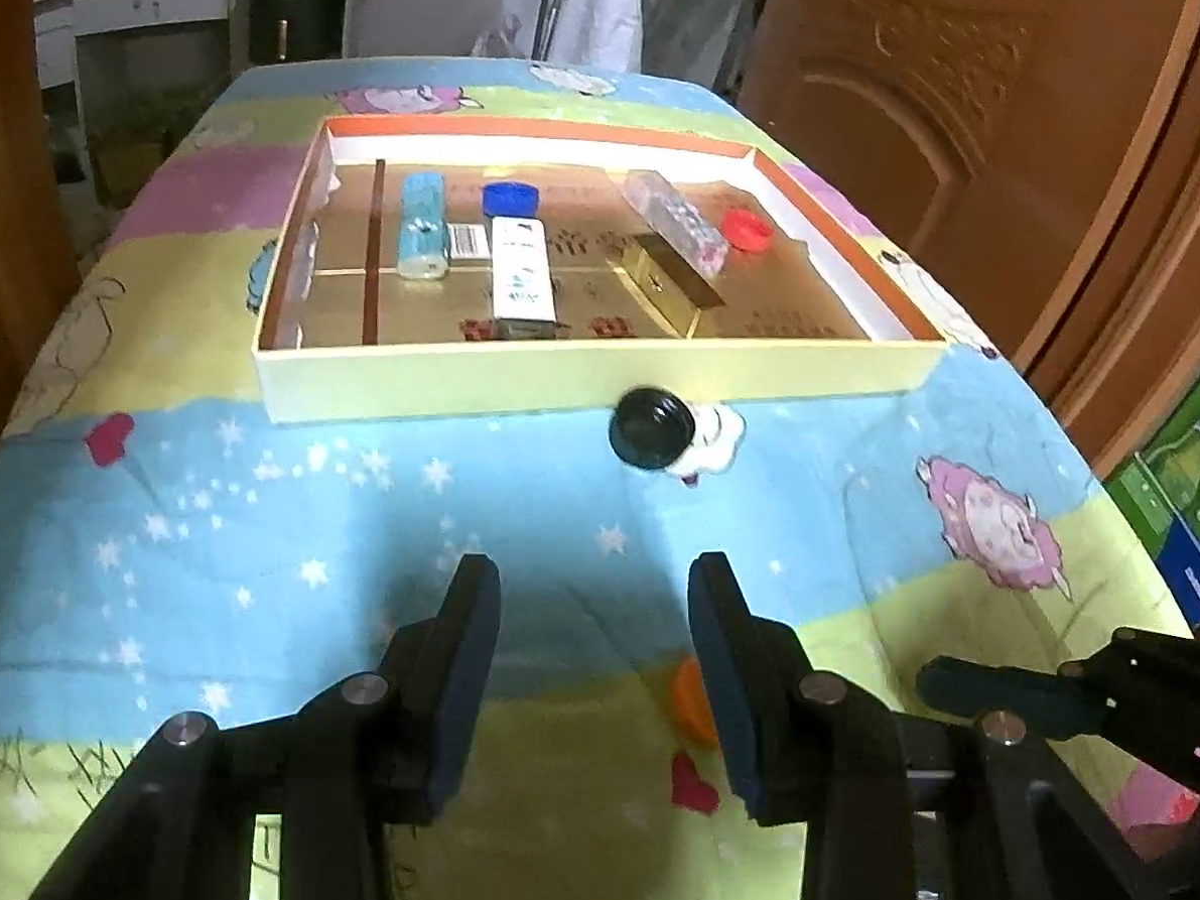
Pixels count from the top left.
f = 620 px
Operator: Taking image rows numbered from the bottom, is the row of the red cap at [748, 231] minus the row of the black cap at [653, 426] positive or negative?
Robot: positive
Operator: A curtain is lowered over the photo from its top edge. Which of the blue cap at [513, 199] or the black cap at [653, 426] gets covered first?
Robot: the blue cap
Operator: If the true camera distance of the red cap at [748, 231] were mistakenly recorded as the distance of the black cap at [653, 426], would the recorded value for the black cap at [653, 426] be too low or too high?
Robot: too high
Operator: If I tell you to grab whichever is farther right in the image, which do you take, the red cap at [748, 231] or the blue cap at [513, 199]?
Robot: the red cap
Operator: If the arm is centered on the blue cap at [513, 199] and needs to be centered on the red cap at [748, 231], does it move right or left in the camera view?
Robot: right
